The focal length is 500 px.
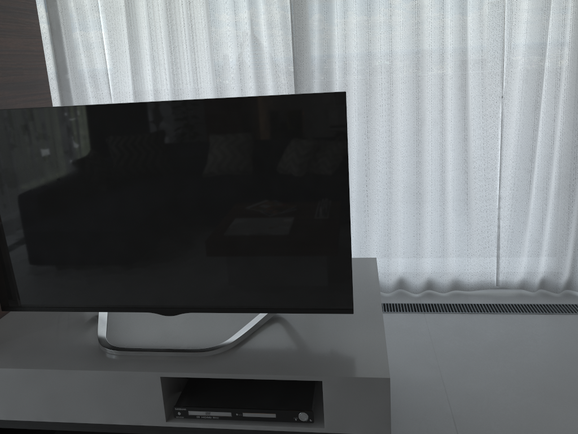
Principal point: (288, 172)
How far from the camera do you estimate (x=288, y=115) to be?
1.48 m

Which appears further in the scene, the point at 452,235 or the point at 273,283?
the point at 452,235

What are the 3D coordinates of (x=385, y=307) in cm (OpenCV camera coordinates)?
(55, 76, 281)

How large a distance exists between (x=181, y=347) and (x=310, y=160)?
0.74 m

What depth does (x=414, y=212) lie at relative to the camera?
111 inches

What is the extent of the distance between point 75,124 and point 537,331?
2.32m

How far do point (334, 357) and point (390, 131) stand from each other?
5.02 feet

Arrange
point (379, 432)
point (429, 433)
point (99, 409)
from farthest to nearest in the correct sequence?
1. point (429, 433)
2. point (99, 409)
3. point (379, 432)

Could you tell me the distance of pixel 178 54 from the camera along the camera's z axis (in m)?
2.83

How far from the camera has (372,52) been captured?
2.66m

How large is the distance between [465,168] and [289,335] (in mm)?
1541

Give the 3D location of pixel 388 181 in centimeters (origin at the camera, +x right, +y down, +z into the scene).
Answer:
(56, 5, 281)

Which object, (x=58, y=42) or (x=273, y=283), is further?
(x=58, y=42)

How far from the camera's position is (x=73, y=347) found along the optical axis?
5.43 ft

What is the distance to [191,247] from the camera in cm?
161

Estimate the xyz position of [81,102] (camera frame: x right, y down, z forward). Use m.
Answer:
(-1.23, -0.41, 2.96)

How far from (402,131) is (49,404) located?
2.09 metres

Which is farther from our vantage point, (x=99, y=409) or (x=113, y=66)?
(x=113, y=66)

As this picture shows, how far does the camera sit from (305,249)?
61.6 inches

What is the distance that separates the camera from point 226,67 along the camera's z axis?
2840 millimetres

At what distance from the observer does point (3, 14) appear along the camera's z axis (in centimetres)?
195

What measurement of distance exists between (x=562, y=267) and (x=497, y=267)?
34 cm

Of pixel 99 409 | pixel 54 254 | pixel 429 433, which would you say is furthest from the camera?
pixel 429 433
